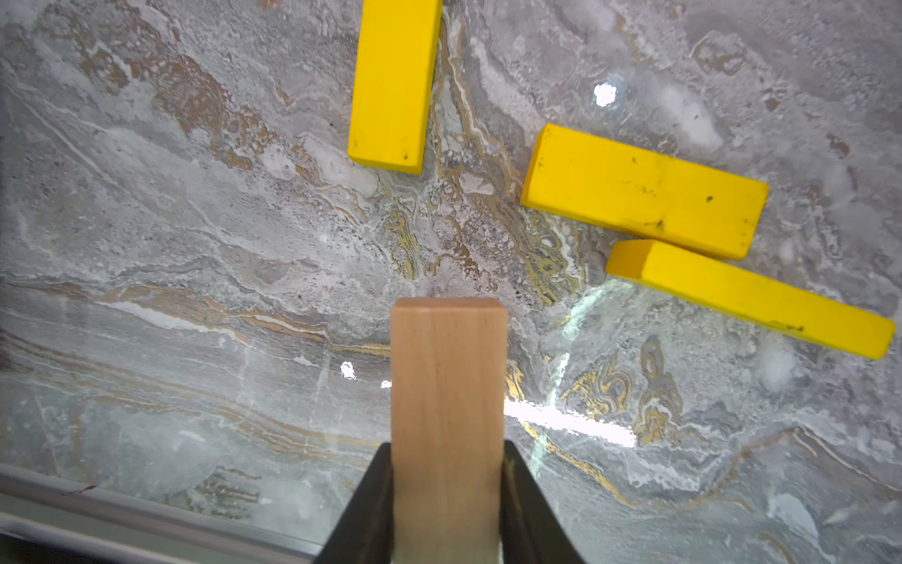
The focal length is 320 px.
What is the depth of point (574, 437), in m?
0.151
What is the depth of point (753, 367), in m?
0.144
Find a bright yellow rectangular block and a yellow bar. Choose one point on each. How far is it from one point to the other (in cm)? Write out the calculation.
Bright yellow rectangular block: pixel (612, 184), depth ≈ 12.5 cm
Yellow bar: pixel (399, 24), depth ≈ 12.5 cm
Offset in the image plane ≈ 10.3 cm
Depth offset = 12.5 − 12.5 = 0.0 cm
Total distance = √(offset in the image plane² + depth offset²) = √(10.3² + 0.0²) = 10.3 cm
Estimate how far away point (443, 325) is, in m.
0.078
